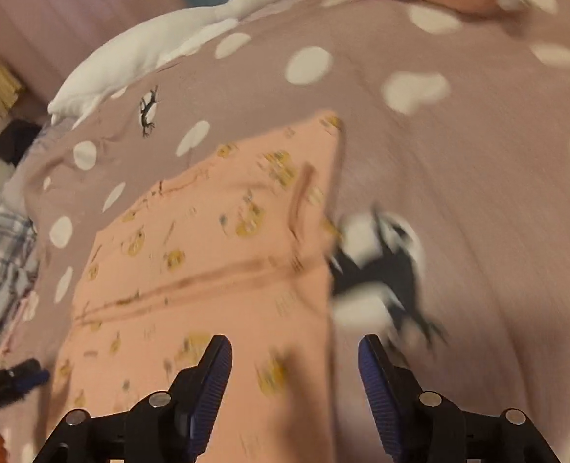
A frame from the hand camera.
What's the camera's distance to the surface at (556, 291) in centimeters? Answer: 9.3 centimetres
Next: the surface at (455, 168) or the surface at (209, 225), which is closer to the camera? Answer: the surface at (455, 168)
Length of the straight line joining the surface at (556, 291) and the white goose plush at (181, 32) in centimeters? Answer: 79.3 centimetres
